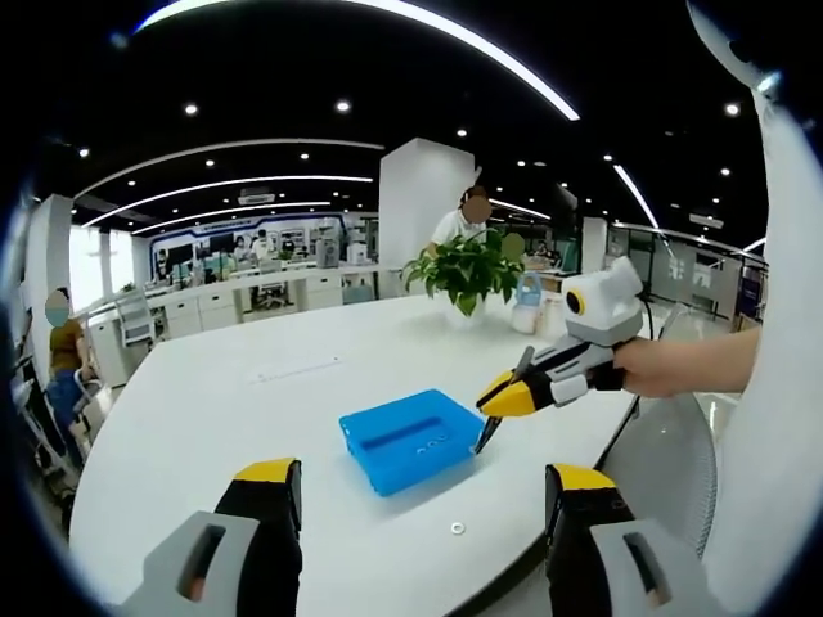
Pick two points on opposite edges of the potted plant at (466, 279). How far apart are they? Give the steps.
Physical size ≈ 23.5 cm
Opposite edges: (444, 244), (483, 306)
Size in the image = √((483 − 444)² + (306 − 244)²) = 73 px
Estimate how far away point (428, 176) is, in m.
2.915
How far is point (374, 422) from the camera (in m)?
0.377
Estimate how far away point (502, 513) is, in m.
0.257
